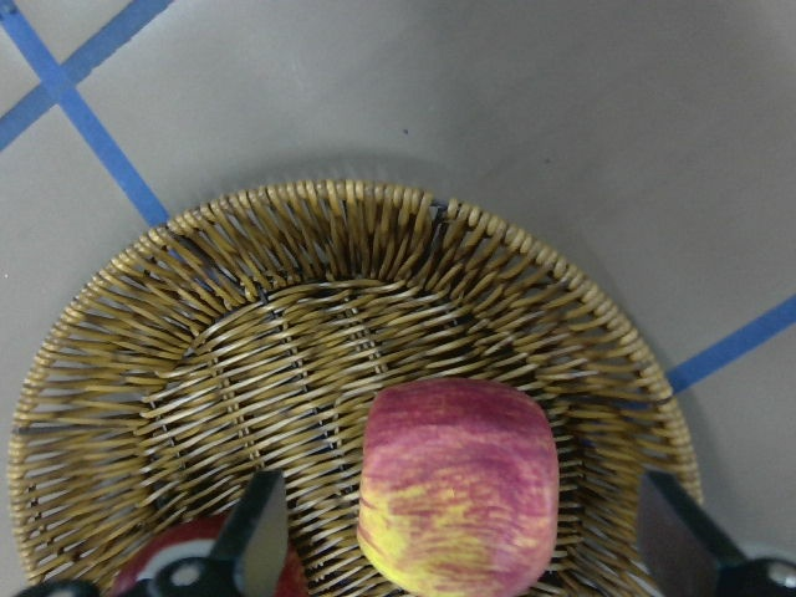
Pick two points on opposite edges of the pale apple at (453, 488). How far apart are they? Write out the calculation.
Real size ~ 5.9 cm
Edge pixels: (360, 484), (559, 493)
Size in pixels = sqrt((559 - 360)**2 + (493 - 484)**2) = 199 px
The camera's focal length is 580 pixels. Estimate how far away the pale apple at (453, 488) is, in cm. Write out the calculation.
Distance from the camera = focal length * real size / size in pixels = 580 * 5.9 / 199 = 17.2 cm
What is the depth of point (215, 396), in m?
0.226
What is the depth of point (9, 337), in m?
0.237
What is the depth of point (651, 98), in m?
0.211
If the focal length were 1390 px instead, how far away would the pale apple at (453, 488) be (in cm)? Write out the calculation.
Distance from the camera = focal length * real size / size in pixels = 1390 * 5.9 / 199 = 41.2 cm
